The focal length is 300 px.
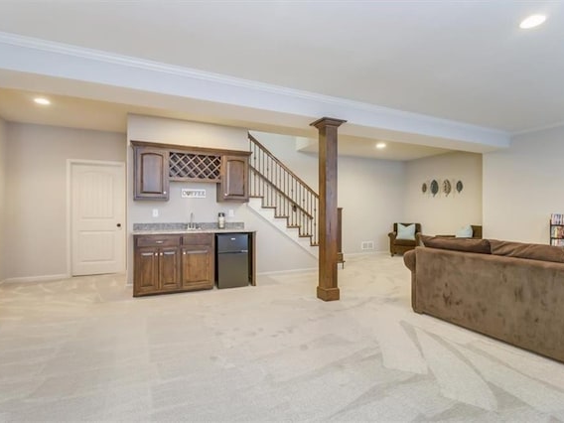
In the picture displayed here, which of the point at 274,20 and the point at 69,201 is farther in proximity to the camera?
the point at 69,201

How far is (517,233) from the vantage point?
5.84 metres

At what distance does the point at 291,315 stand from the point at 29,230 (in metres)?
4.79

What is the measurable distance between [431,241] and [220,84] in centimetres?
299

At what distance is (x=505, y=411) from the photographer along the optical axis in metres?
1.81

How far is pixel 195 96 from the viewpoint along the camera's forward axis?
3329 millimetres

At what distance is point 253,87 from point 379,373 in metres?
3.19

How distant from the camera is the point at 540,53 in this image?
296cm

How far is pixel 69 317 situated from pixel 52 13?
2967mm

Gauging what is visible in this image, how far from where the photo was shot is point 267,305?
3.79m

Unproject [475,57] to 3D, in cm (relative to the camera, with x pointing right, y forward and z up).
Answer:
(190, 301, 152)

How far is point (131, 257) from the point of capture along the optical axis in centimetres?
467

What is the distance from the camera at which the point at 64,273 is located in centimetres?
524

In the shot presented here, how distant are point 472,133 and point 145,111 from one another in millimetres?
5578

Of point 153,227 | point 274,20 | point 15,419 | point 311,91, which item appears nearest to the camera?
point 15,419

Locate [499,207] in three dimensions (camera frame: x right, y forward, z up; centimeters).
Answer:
(434, 609, 9)

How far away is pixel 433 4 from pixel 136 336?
372 centimetres

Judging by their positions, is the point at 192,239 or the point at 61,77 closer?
the point at 61,77

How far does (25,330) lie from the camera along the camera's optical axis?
2.92m

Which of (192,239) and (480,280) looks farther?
(192,239)

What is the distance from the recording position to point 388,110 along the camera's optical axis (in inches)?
179

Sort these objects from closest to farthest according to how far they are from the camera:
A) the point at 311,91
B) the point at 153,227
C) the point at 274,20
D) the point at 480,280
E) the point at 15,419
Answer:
the point at 15,419, the point at 274,20, the point at 480,280, the point at 311,91, the point at 153,227

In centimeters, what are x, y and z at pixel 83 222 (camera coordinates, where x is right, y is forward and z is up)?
(-364, 542, -21)
